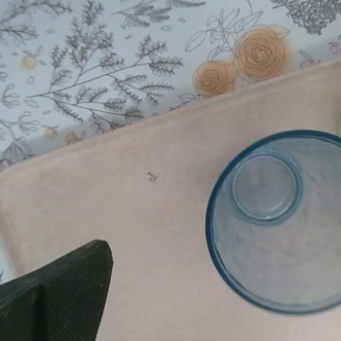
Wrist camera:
lateral delta fingertips to the small dark marking at x=152, y=176
Measure in millimetres.
Answer:
left: 60
If the hand keeps moving straight where it points, how far until the fingertips are level with the small dark marking at x=152, y=176 (millimetres)? Leave out the unit.
Answer:
127
